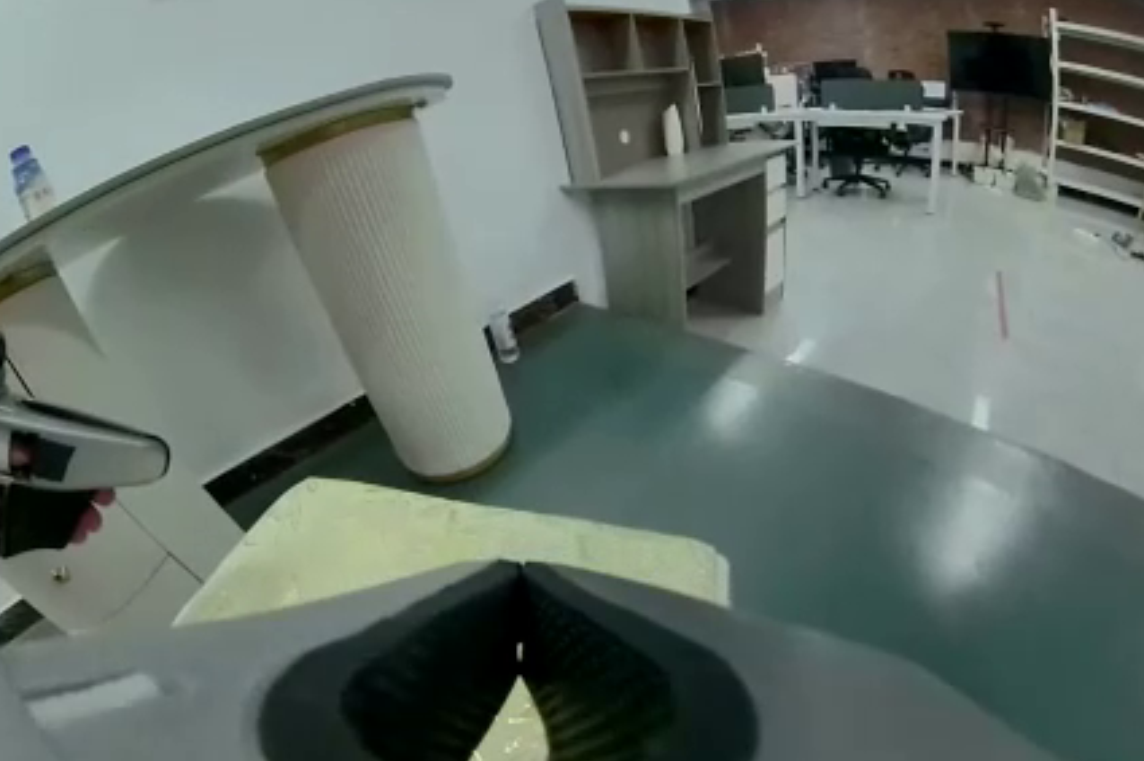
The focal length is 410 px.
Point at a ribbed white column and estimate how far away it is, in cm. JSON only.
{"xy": [362, 208], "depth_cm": 57.5}
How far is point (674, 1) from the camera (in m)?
1.368
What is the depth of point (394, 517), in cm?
26.6
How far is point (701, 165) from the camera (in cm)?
119.1
